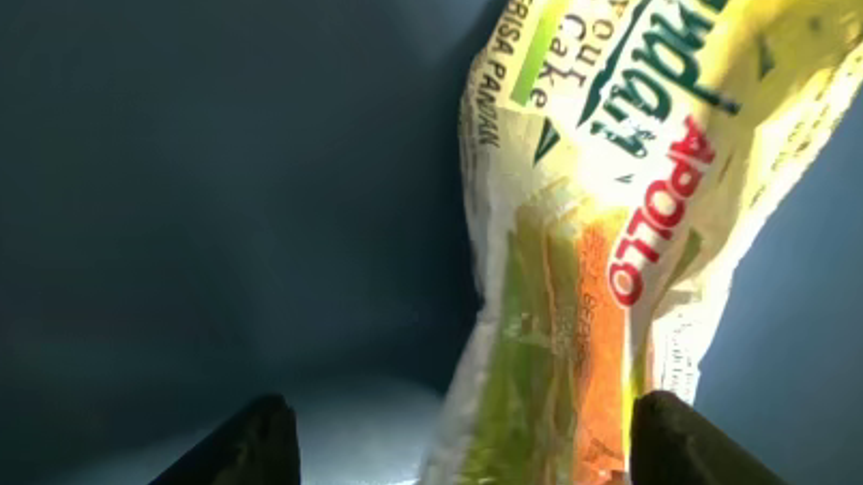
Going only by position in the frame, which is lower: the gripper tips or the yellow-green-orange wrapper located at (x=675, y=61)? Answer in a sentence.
The gripper tips are lower in the frame.

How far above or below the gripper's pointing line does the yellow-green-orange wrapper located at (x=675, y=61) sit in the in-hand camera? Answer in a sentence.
I'd say 4.3 centimetres up.

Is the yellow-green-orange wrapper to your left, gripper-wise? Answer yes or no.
no

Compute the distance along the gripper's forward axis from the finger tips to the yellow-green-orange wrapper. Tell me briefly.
Looks like 3.0 centimetres.

